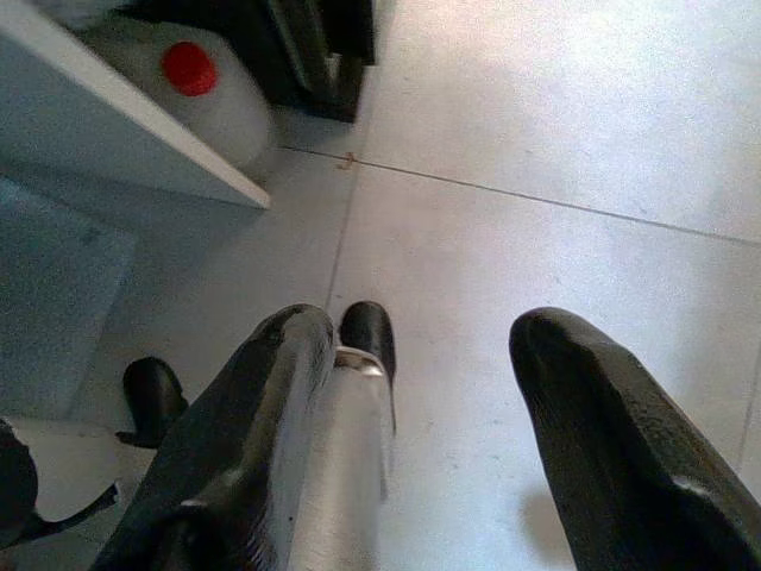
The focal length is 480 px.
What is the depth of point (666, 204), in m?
0.64
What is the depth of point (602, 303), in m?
0.63
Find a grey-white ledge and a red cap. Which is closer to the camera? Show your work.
Grey-white ledge: at (108, 118), depth ≈ 31.8 cm
Red cap: at (195, 91), depth ≈ 42.6 cm
Depths: 31.8 < 42.6
Closer to the camera: grey-white ledge
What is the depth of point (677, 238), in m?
0.63
